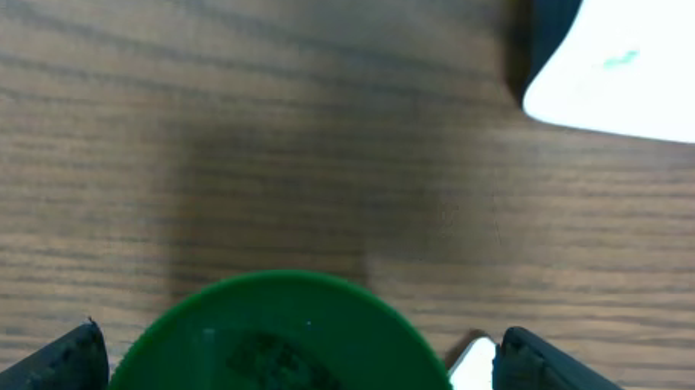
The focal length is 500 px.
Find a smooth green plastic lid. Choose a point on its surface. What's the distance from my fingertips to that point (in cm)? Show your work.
Where the fingertips would meet: at (297, 353), depth ≈ 9.5 cm
Smooth green plastic lid: at (284, 366), depth ≈ 8.5 cm
Ahead = object depth - fingertip depth = 8.5 - 9.5 = -1.0 cm
Right of the fingertips ≈ -0.2 cm
Down from the fingertips ≈ -0.1 cm
Total distance = √(ahead² + right² + down²) = √((-1.0)² + (-0.2)² + (-0.1)²) = 1.0 cm
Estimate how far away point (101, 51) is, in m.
0.187
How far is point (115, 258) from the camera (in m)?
0.167
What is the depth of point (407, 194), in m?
0.179
